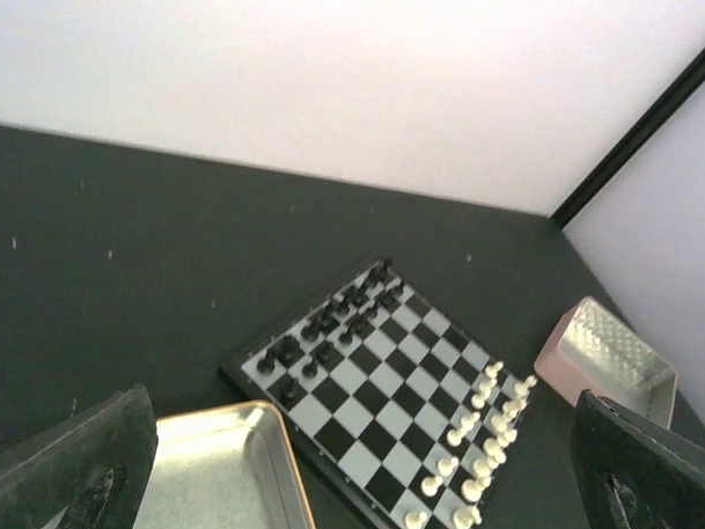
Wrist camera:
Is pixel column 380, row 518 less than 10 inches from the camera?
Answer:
no
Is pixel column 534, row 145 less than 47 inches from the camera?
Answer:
yes
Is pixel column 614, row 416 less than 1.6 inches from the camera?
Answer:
no
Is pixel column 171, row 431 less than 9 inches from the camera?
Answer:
no
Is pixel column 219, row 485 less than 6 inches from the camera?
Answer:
no
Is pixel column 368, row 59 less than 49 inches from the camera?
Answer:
yes
